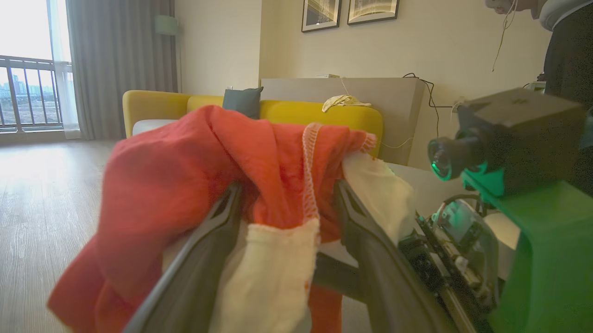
whats closer to the camera the spot at pixel 333,43 or the spot at pixel 361,163
a: the spot at pixel 361,163
b: the spot at pixel 333,43
=> a
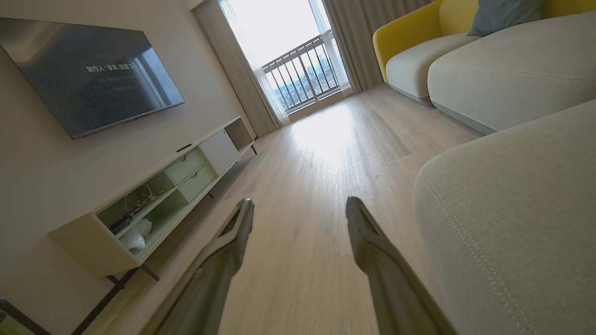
whats closer to the camera the wall screen seen at 88,70 or the seat seen at 512,204
a: the seat
b: the wall screen
=> a
